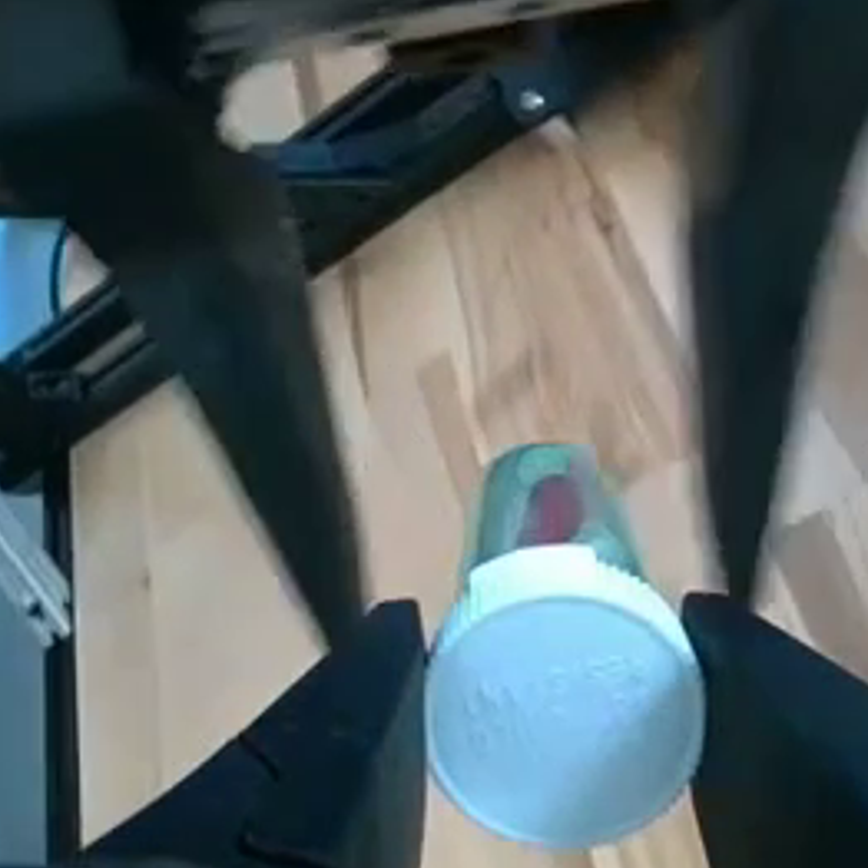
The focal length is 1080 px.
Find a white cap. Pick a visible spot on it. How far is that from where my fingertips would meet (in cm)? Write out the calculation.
Where the fingertips would meet: pixel (562, 641), depth ~ 10.9 cm
White cap: pixel (561, 713), depth ~ 9.5 cm
Forward = object depth - fingertip depth = 9.5 - 10.9 = -1.4 cm
Right of the fingertips ~ -0.1 cm
Down from the fingertips ~ 0.4 cm
Straight-line distance = sqrt(forward**2 + right**2 + down**2) = sqrt((-1.4)**2 + (-0.1)**2 + 0.4**2) = 1.5 cm
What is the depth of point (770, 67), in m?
0.126
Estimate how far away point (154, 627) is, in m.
0.477
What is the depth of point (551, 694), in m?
0.095
